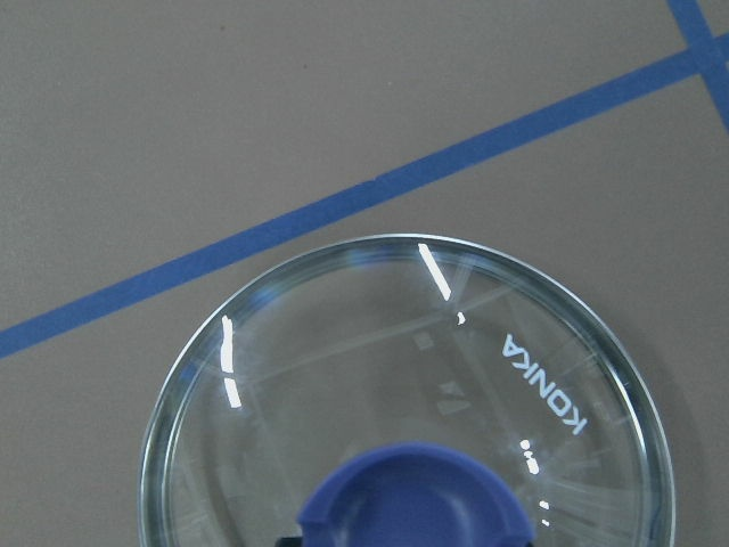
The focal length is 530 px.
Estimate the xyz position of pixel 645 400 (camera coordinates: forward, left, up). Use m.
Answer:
(0.186, -0.099, -0.044)

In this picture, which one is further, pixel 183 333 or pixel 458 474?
pixel 183 333

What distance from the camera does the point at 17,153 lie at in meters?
0.209

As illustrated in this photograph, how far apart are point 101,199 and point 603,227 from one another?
7.54 inches

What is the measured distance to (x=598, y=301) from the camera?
19.4cm

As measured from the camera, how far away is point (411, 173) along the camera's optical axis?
7.88 inches

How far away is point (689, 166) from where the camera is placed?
19.4 cm

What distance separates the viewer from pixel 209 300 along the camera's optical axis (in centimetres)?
20.3

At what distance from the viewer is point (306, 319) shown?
19.7cm

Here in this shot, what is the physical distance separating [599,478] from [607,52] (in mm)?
156

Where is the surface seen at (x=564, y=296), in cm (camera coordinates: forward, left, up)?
(19.0, -7.2, -0.8)

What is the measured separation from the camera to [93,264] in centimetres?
20.6

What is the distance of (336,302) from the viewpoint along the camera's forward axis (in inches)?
7.74

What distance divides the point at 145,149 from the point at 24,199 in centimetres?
5.3

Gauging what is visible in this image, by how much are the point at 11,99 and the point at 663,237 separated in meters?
0.257

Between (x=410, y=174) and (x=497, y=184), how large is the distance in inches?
1.28

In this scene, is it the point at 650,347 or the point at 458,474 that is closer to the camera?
the point at 458,474

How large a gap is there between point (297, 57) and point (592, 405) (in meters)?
0.170

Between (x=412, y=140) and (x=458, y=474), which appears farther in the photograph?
(x=412, y=140)

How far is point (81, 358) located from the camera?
20.5 cm

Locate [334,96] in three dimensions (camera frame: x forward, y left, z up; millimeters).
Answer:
(203, 12, 69)
